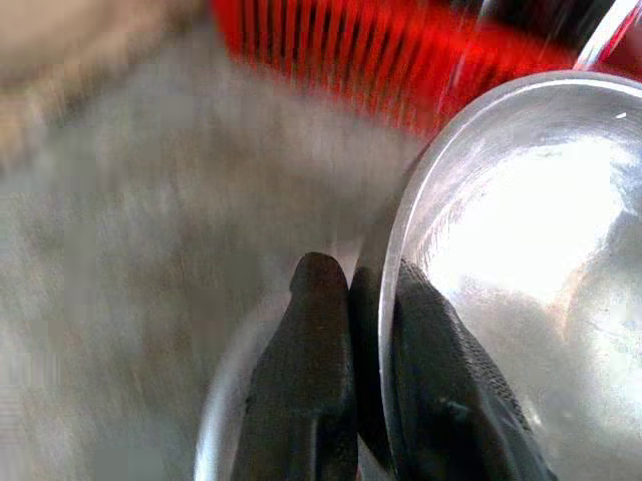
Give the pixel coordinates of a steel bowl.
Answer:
(522,251)

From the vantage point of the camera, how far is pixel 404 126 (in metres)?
0.273

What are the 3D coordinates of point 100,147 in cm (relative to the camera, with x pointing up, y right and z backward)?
(4.4, -10.9, -20.4)

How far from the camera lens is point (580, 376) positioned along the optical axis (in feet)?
0.429

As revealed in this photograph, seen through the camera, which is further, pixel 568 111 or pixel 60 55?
pixel 60 55

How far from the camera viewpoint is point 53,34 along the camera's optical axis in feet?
0.738

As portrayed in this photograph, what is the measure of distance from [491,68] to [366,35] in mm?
72

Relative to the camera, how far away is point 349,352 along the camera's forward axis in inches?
2.44

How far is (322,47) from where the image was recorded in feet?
0.833

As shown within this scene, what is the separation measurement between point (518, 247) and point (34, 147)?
0.214 meters

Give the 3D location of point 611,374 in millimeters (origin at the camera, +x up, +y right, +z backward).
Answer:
(-45, 94, -131)

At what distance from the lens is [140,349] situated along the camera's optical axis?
0.156 m

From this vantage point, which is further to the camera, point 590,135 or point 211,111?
point 211,111

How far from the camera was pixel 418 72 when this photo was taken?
0.245 meters

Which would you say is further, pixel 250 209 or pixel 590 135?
pixel 250 209

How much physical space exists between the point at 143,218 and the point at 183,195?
2.2cm

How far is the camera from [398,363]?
0.066 metres
